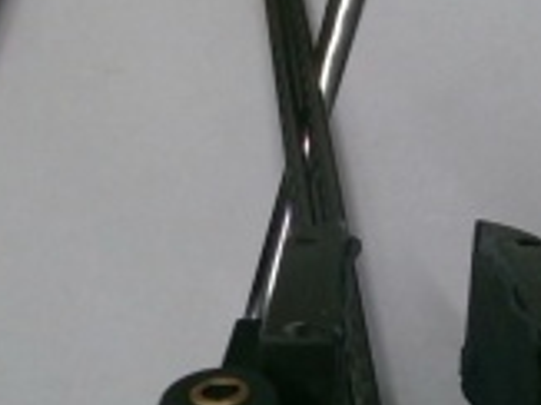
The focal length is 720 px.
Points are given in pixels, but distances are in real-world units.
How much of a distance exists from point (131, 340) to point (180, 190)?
36 millimetres

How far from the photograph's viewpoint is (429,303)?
141mm

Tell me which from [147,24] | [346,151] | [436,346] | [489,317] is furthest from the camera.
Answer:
[147,24]

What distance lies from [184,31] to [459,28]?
2.80 inches

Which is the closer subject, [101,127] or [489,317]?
[489,317]

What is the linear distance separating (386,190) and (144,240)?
54 millimetres

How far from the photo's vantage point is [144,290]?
154mm

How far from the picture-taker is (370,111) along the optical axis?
0.169 m

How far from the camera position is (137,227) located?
6.41 inches

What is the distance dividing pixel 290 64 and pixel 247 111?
16 mm

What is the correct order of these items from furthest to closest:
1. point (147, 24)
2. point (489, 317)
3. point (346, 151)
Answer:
1. point (147, 24)
2. point (346, 151)
3. point (489, 317)

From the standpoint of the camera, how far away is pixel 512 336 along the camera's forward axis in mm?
76

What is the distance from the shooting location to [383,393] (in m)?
0.133

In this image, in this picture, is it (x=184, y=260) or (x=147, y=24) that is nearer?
(x=184, y=260)

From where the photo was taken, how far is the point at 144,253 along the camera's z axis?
15.9 centimetres

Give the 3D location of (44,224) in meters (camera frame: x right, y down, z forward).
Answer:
(-0.050, 0.005, 0.168)

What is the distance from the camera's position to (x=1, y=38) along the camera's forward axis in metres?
0.203

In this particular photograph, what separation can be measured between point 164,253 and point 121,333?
0.063 ft

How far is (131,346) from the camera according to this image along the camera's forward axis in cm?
14.8

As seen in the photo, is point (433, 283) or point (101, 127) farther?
point (101, 127)

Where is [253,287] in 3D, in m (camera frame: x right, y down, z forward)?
(-0.003, 0.018, 0.150)

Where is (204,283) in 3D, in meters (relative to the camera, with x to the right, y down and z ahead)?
(-0.014, 0.017, 0.152)

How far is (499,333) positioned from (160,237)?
0.094 metres
